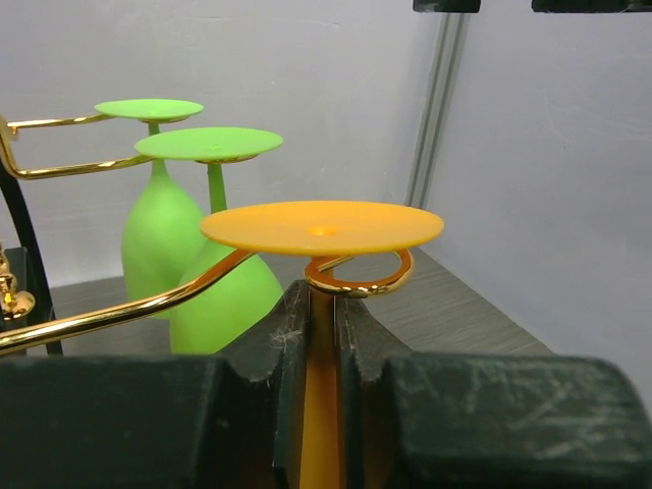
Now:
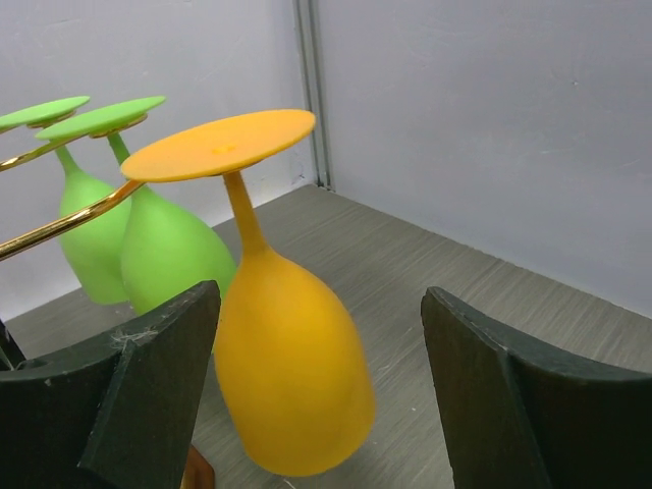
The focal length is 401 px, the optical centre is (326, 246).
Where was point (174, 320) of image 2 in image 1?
on the gripper
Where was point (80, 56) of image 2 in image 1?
[219, 52]
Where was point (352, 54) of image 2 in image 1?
[484, 114]
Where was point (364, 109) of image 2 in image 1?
[478, 172]
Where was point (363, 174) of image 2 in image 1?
[455, 237]
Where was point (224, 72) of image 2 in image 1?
[347, 99]
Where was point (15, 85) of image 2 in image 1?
[153, 66]
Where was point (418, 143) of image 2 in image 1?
[530, 225]
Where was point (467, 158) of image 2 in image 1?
[586, 259]
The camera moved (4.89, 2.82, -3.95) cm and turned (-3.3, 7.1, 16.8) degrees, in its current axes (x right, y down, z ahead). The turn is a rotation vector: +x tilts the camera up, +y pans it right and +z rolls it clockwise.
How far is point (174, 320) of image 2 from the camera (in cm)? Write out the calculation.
Match in image 1: it moves with the camera, so can't triangulate
Depth ≈ 10.5 cm
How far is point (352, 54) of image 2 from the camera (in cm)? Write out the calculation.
Match in image 1: (484, 114)
Lens distortion: small
With the camera's turn undone = (484, 114) rotated by (3.3, -7.1, -16.8) degrees = (386, 60)
Disparity in x = 386 - 352 = 34 px
Pixels from centre = 386 - 326 = 60 px
Depth = (focal length · move right - pixels from centre · move ahead) / disparity = (401 · 4.89 - 60 · (-3.95)) / 34 = (1960.89 - (-237)) / 34 = 2197.89 / 34 = 64.6 cm
